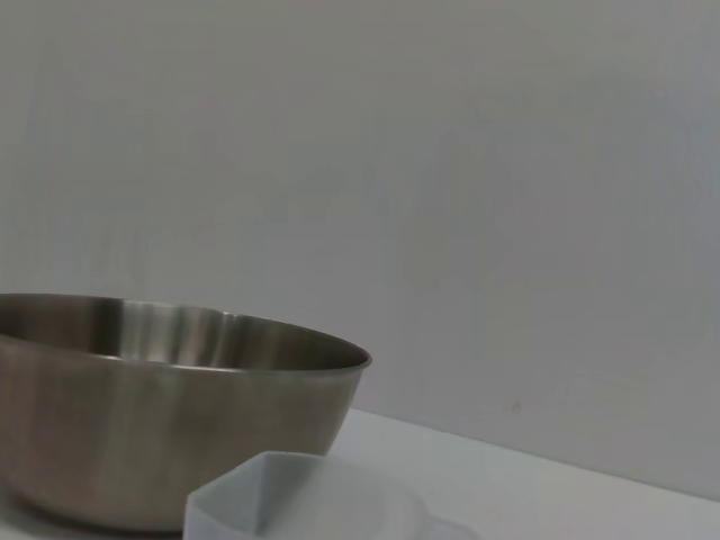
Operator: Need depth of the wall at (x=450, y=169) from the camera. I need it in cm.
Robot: 60.0 cm
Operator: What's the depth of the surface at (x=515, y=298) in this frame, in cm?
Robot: 58.3 cm
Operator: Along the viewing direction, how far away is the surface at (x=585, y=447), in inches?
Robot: 22.3 in
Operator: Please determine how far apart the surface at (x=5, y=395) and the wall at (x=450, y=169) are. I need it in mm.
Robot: 405 mm
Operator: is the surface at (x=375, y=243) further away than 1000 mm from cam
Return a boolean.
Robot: False
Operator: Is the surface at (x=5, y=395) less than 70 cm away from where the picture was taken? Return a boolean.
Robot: True
